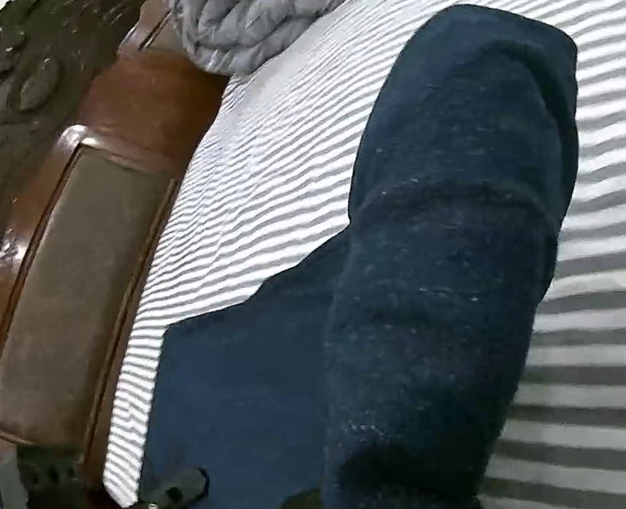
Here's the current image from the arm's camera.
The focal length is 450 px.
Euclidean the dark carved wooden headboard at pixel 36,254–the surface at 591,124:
103.9 centimetres
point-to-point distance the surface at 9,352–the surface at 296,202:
78.2 centimetres
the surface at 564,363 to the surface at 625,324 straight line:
3.2 centimetres
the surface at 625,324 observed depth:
14.7 centimetres
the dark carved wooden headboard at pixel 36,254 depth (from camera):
89.2 centimetres
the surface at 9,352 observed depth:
80.9 centimetres
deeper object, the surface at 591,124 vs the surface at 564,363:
the surface at 591,124
